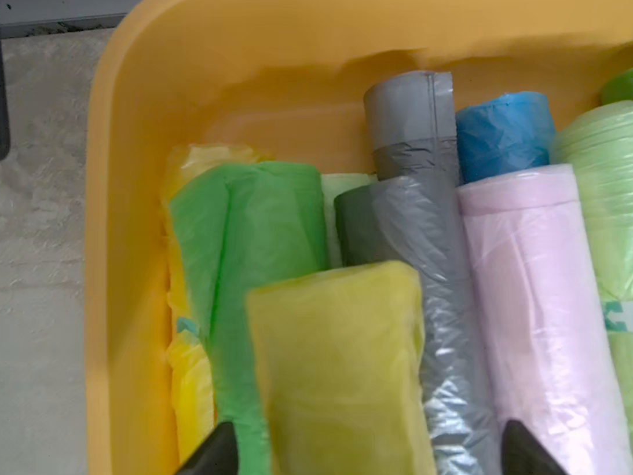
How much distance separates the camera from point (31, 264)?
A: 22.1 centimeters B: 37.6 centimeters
A: 22.1 centimeters
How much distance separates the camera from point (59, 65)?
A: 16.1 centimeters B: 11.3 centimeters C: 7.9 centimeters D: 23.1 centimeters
D: 23.1 centimeters
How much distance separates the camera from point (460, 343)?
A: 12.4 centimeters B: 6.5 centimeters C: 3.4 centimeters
A: 12.4 centimeters
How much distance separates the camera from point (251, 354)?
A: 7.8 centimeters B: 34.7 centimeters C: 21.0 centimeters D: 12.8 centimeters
D: 12.8 centimeters
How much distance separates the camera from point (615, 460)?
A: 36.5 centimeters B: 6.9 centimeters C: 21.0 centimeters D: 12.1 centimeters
D: 12.1 centimeters
